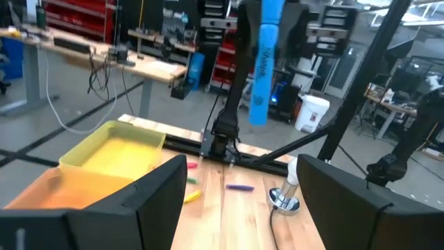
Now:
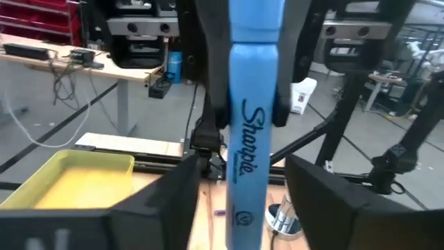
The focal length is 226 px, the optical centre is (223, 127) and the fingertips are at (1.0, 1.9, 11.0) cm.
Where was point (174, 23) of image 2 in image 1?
[234, 22]
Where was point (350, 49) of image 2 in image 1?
[328, 45]
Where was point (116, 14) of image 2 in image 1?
[204, 16]
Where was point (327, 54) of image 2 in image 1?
[316, 47]
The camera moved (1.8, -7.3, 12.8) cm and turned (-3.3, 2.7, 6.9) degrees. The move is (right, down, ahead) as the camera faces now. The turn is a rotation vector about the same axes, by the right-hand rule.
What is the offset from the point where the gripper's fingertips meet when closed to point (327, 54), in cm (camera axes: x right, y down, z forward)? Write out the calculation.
Same point in image 1: (316, 47)
Lens distortion: small
Corrected for the turn = (316, 47) rotated by (3.3, -2.7, -6.9) degrees = (295, 23)
Disparity in x = 295 - 327 = -32 px
Pixels from centre = 295 - 223 = 72 px
Depth = (focal length * move right - pixels from centre * move ahead) / disparity = (226 * 1.8 - 72 * 12.8) / (-32) = (406.8 - 921.6) / (-32) = -514.8 / (-32) = 16.1 cm
Right of the camera = (x - centre x) * depth / focal length = (327 - 223) * 16.1 / 226 = 7.4 cm
Down from the camera = (y - centre y) * depth / focal length = (54 - 127) * 16.1 / 226 = -5.2 cm
Offset = (right, down, depth) - fingertips = (7.4, -5.2, 16.1) - (1.0, 1.9, 11.0) = (6.4, -7.1, 5.1) cm
Would the fingertips close on that exact spot? no
